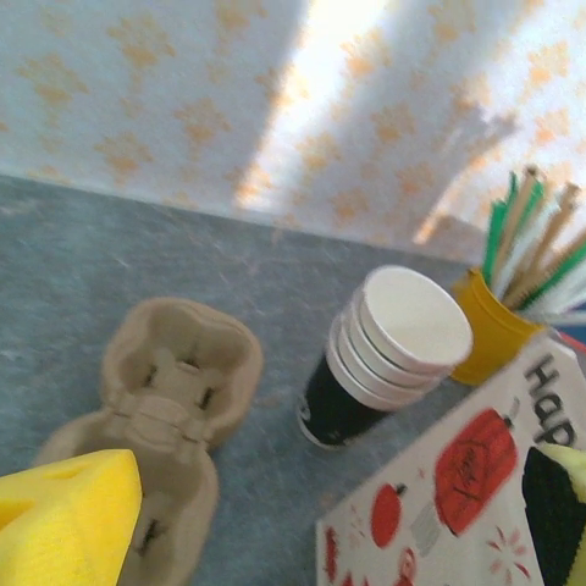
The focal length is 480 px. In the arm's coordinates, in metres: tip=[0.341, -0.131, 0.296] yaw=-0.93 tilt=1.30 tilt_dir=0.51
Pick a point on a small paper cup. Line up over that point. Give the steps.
Small paper cup: at (379, 363)
Going straight down, the gripper lands: below the picture
Error right in the picture ≈ 0.104 m
Error up in the picture ≈ 0.162 m
Picture right, in the arm's axes = (cos(yaw), sin(yaw)) = (cos(-0.93), sin(-0.93)) = (0.598, -0.802)
Picture up, in the arm's axes = (-sin(yaw), cos(yaw)) = (0.802, 0.598)
Move = error right × picture right + error up × picture up = 0.104 × (0.598, -0.802) + 0.162 × (0.802, 0.598) = (0.192, 0.013) m
New position = tip + move = (0.341, -0.131) + (0.192, 0.013) = (0.533, -0.118) m
Distance to move = √(0.192² + 0.013²) = 0.192 m
Lined up before the move (within 0.02 m)? 0.192 ≥ 0.02, so no
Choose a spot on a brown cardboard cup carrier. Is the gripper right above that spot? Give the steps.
Brown cardboard cup carrier: at (170, 379)
Going straight down, the gripper lands: below the picture
Error right in the picture ≈ -0.020 m
Error up in the picture ≈ 0.186 m
Picture right, in the arm's axes = (cos(yaw), sin(yaw)) = (cos(-0.93), sin(-0.93)) = (0.598, -0.802)
Picture up, in the arm's axes = (-sin(yaw), cos(yaw)) = (0.802, 0.598)
Move = error right × picture right + error up × picture up = -0.020 × (0.598, -0.802) + 0.186 × (0.802, 0.598) = (0.137, 0.127) m
New position = tip + move = (0.341, -0.131) + (0.137, 0.127) = (0.478, -0.004) m
Distance to move = √(0.137² + 0.127²) = 0.187 m
Lined up (within 0.02 m)? 0.187 ≥ 0.02, so no
